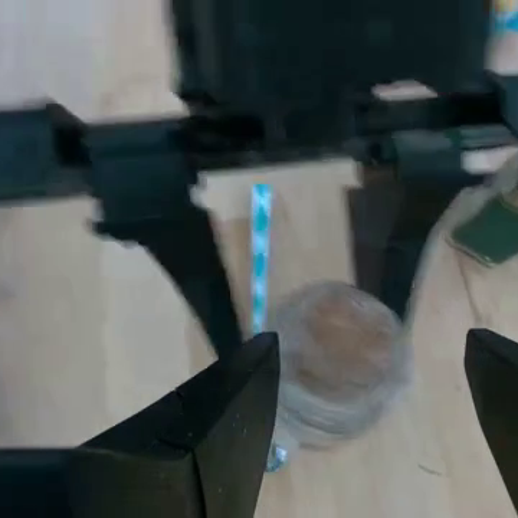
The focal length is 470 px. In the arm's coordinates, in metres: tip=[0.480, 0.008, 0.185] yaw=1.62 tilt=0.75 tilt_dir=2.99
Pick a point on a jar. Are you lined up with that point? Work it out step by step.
Jar: pixel (330, 361)
Going straight down, the gripper lands at: (363, 349)
Offset right in the image ≈ -0.008 m
Offset up in the image ≈ -0.004 m
Image right, in the arm's axes = (cos(yaw), sin(yaw)) = (cos(1.62), sin(1.62)) = (-0.049, 0.999)
Image up, in the arm's axes = (-sin(yaw), cos(yaw)) = (-0.999, -0.049)
Move = offset right × image right + offset up × image up = -0.008 × (-0.049, 0.999) + (-0.004) × (-0.999, -0.049) = (0.004, -0.008) m
New position = tip + move = (0.480, 0.008) + (0.004, -0.008) = (0.484, 0.000) m
Length of the move = √(0.004² + (-0.008)²) = 0.009 m
Lined up (within 0.02 m)? 0.009 < 0.02, so yes
